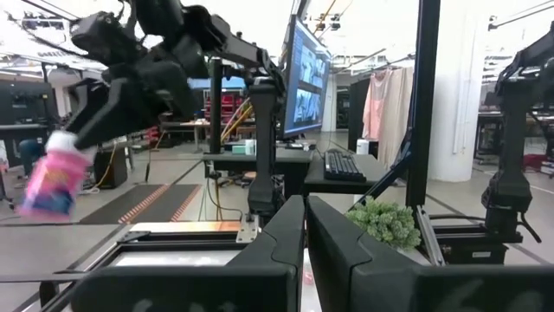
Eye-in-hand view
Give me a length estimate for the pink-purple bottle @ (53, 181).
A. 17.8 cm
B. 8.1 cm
B. 8.1 cm
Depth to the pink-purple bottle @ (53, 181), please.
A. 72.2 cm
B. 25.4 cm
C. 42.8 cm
B. 25.4 cm
